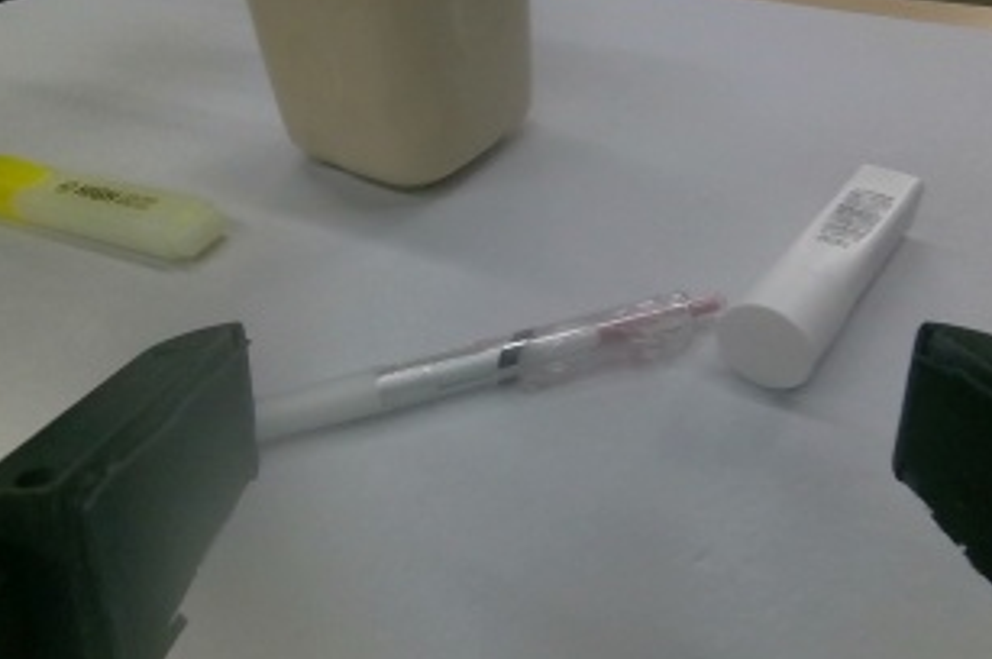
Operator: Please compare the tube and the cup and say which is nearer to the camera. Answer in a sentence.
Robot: Between the tube and the cup, the one more in the foreground is the tube.
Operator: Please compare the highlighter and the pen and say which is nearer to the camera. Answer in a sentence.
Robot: Between the highlighter and the pen, the one more in the foreground is the pen.
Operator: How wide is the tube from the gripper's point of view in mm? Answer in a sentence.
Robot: The estimated width of the tube is 23 millimetres.
